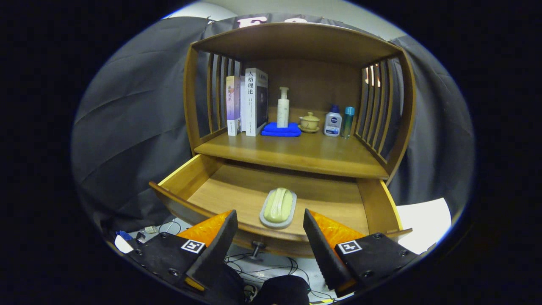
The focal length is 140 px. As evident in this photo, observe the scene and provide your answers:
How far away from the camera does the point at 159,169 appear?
679 millimetres

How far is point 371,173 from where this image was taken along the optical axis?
264 mm

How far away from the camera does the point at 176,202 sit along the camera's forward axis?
0.19 meters

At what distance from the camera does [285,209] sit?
0.28 meters

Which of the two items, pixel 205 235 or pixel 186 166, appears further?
pixel 186 166

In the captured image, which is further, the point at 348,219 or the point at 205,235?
the point at 348,219

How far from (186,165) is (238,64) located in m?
0.52

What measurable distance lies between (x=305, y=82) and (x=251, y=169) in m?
0.46

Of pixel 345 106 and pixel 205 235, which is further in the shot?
pixel 345 106

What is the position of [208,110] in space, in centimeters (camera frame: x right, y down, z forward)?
(-21.4, -18.1, 39.4)

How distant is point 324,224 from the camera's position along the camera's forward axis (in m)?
0.10

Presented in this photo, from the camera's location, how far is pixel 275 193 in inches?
12.61

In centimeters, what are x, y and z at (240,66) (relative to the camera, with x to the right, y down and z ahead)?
(-15.1, -47.0, 47.1)

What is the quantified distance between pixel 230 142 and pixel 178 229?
92.8 centimetres

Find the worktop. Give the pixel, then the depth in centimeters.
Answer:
(296, 154), 34.0 centimeters

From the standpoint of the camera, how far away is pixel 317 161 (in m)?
0.31

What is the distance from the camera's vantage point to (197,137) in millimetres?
368

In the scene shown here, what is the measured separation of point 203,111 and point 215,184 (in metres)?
0.75
